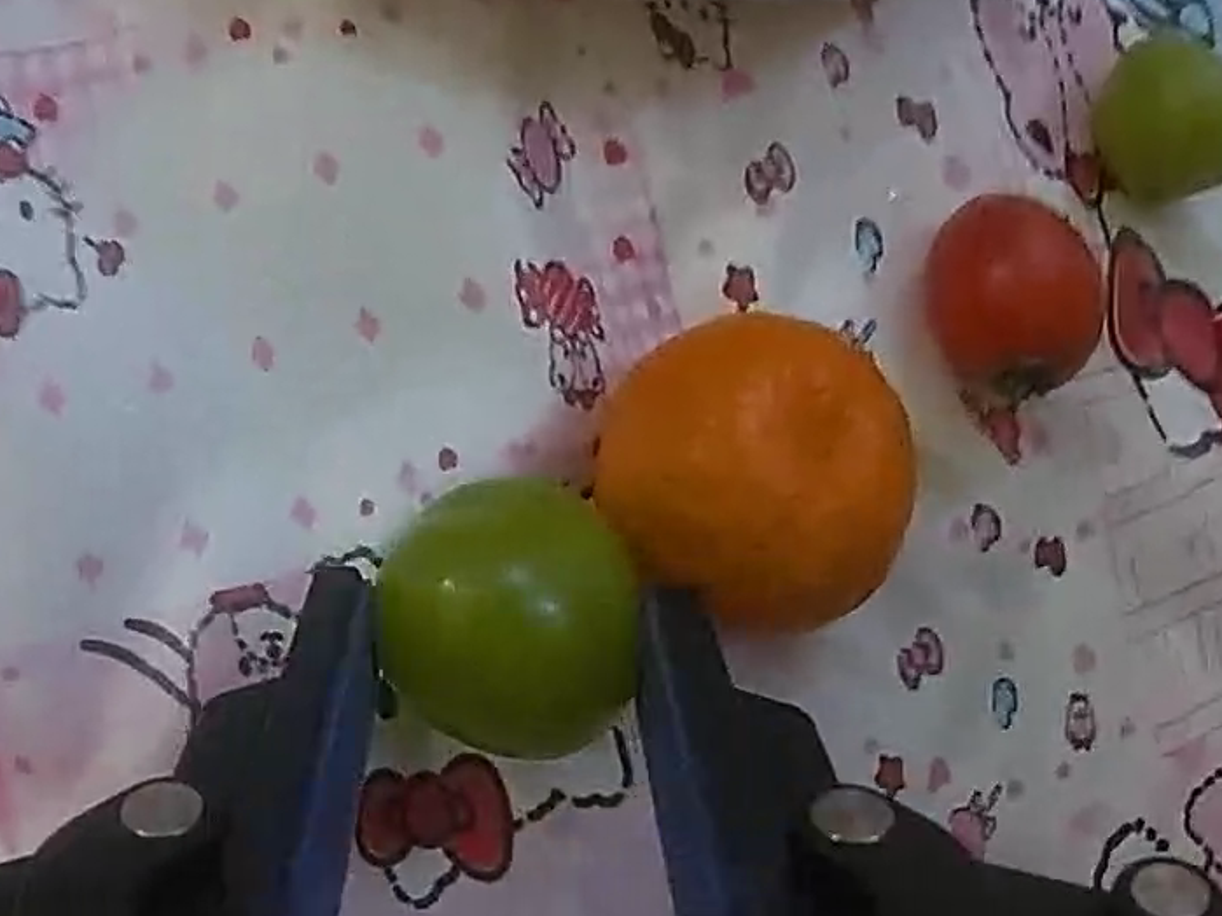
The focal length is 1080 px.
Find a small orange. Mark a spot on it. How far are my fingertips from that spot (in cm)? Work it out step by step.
Where the fingertips would meet: at (499, 616), depth ~ 13.1 cm
Small orange: at (752, 472), depth ~ 13.0 cm
Ahead = object depth - fingertip depth = 13.0 - 13.1 = -0.1 cm
Right of the fingertips ~ 3.1 cm
Down from the fingertips ~ -1.8 cm
Straight-line distance = sqrt(ahead**2 + right**2 + down**2) = sqrt((-0.1)**2 + 3.1**2 + (-1.8)**2) = 3.6 cm
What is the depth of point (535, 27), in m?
0.166
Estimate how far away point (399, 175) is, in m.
0.156
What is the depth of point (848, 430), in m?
0.134
